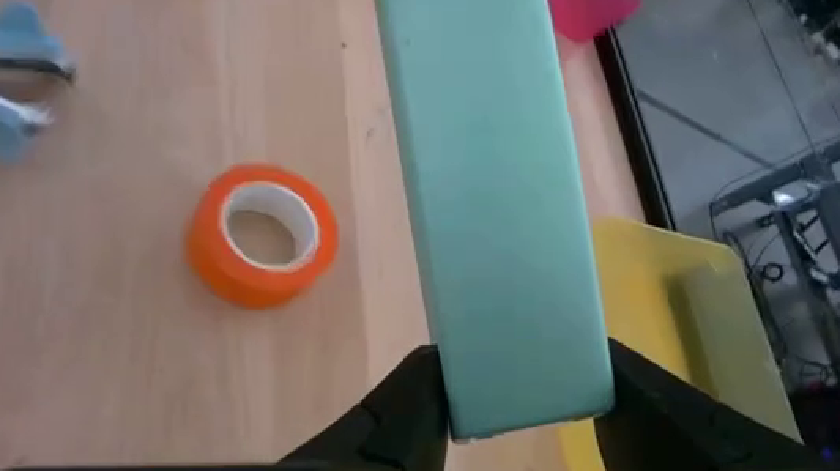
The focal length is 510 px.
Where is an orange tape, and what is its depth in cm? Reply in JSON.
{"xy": [257, 188], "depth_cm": 22.9}
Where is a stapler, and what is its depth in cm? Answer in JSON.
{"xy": [16, 48], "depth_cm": 18.7}
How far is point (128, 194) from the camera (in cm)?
21.5
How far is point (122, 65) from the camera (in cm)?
23.3
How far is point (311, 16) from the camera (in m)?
0.316
